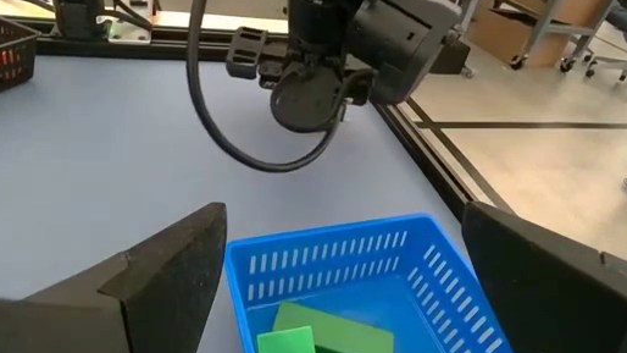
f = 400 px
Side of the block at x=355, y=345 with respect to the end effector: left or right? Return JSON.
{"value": "right"}
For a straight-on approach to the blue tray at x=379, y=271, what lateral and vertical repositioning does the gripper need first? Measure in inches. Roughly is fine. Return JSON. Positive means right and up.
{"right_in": 2, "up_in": -5}
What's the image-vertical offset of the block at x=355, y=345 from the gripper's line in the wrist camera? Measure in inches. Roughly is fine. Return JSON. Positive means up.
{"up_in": -5}
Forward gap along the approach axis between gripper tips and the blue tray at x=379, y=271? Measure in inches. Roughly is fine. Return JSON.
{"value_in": 6}
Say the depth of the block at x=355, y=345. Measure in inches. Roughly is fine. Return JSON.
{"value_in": 9}
